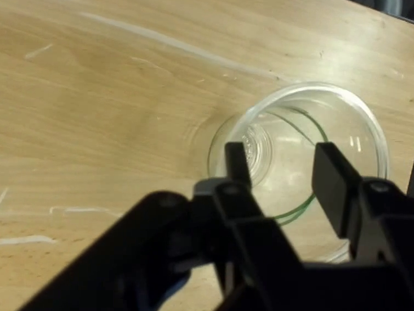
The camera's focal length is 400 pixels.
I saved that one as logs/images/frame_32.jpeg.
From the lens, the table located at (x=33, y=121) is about 272 mm away.
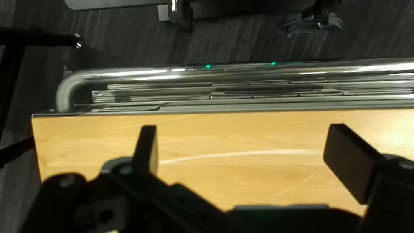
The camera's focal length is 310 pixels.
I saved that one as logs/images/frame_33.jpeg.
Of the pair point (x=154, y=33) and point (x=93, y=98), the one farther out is point (x=154, y=33).
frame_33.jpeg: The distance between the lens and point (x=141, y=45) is 1224 mm.
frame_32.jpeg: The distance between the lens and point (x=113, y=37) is 281 mm.
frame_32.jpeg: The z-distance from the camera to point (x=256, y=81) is 312 mm.
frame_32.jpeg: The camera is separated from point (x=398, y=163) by 353 mm.
